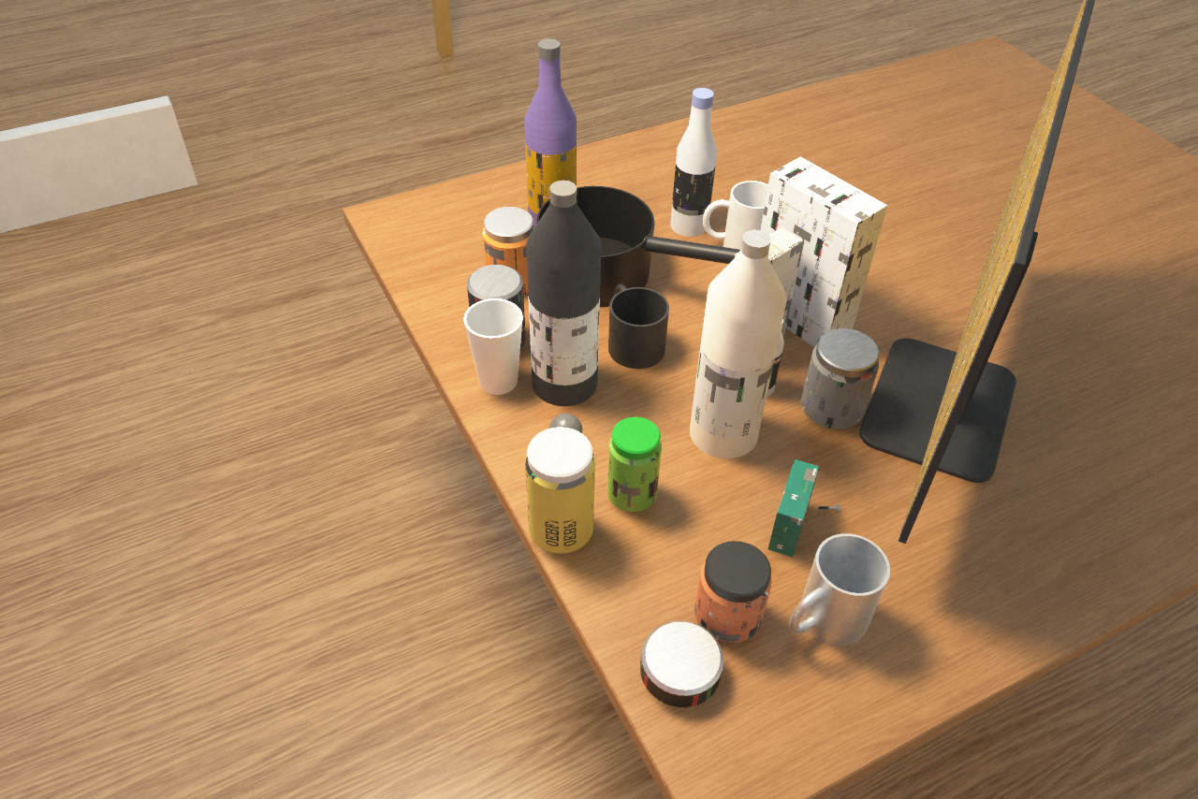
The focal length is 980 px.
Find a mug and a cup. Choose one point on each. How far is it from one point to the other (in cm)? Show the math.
Mug: pixel (637, 339), depth ≈ 130.0 cm
Cup: pixel (495, 350), depth ≈ 123.1 cm
Gap across the image ≈ 18.2 cm
Depth gap = 130.0 − 123.1 = 6.9 cm
Total distance = √(gap across the image² + depth gap²) = √(18.2² + 6.9²) = 19.5 cm
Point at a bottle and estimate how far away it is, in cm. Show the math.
Location: (737, 351)
Opposite edges: (702, 336), (775, 351)
Span in pixels = √((775 − 702)² + (351 − 336)²) = 75 px
Physical span ≈ 8.4 cm
Distance = focal length × physical span ÷ span in pixels = 980 × 8.4 ÷ 75 = 109.8 cm
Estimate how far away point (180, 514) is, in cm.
204.1
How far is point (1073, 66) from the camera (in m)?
0.987
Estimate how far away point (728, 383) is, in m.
1.138
